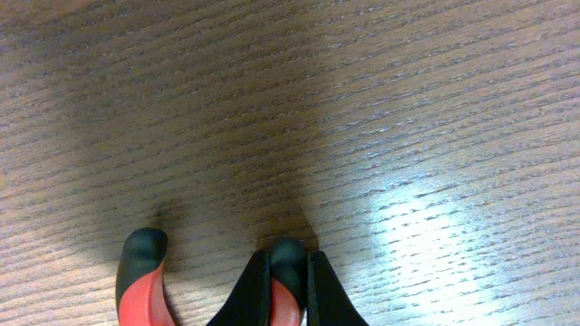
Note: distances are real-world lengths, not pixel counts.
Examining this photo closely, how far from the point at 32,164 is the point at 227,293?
7.2 centimetres

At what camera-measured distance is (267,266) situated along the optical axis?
0.081 m

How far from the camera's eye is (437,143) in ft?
0.281

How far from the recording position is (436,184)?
3.52 inches

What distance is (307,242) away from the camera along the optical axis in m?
0.095

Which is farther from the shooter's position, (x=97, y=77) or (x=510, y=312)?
(x=510, y=312)

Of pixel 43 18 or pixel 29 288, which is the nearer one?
pixel 43 18

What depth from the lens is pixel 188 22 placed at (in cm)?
7.6

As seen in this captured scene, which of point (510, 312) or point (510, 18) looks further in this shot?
point (510, 312)

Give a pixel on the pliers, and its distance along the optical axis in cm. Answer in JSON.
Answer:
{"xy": [140, 281], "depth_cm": 8.2}

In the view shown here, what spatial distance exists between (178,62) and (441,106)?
0.242 ft

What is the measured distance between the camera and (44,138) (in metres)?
0.084

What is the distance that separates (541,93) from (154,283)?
0.404 feet

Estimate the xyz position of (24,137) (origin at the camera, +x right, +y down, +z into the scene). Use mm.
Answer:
(-77, -8, 84)

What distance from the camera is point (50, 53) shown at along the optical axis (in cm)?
7.7

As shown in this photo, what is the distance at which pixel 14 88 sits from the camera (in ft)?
0.263

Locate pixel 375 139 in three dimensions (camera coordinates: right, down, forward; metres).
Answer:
(0.024, -0.007, 0.085)

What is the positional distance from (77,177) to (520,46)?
131 mm
